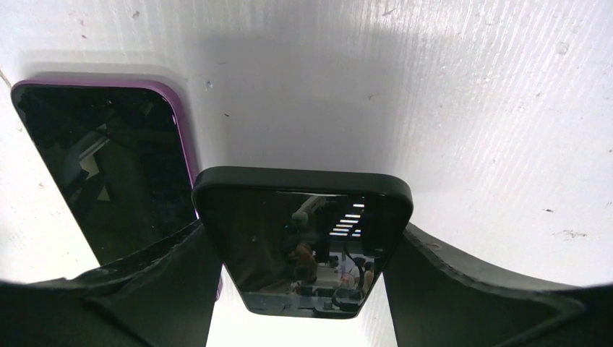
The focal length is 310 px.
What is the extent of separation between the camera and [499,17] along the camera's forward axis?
11.6 centimetres

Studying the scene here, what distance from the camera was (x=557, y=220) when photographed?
166 mm

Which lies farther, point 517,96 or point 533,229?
point 533,229

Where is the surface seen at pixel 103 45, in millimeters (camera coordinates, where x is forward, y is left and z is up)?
(126, 83, 54)

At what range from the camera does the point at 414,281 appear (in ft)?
0.335

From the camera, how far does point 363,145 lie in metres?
0.147

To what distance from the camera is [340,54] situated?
0.125 m

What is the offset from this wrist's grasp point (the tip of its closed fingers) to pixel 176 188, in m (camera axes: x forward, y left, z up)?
(0.003, 0.063, 0.012)

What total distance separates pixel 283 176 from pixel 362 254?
46 mm

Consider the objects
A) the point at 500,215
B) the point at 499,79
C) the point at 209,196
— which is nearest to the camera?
the point at 209,196

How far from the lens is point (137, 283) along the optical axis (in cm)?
7.1

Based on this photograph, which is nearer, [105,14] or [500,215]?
[105,14]

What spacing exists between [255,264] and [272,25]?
3.78 inches

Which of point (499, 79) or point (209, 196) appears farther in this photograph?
point (499, 79)

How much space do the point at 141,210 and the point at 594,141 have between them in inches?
8.69

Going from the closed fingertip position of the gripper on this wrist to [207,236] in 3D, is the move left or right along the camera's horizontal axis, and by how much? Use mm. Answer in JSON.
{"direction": "left", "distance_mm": 32}

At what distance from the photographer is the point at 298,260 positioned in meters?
0.128

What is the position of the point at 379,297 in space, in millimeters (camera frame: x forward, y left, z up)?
(205, -47, -80)

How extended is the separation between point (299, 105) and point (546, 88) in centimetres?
10.4

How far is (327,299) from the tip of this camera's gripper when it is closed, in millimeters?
44

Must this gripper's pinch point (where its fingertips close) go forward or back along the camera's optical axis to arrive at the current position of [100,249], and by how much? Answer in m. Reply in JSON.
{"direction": "forward", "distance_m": 0.029}

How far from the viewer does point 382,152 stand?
148 millimetres

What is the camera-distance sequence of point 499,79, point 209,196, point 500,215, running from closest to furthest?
point 209,196, point 499,79, point 500,215

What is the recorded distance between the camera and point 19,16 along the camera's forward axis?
0.122 m

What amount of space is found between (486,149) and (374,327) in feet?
0.486

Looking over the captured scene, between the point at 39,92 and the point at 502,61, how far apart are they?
0.622 feet

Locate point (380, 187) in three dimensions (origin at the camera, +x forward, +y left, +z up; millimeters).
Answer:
(102, -24, -4)
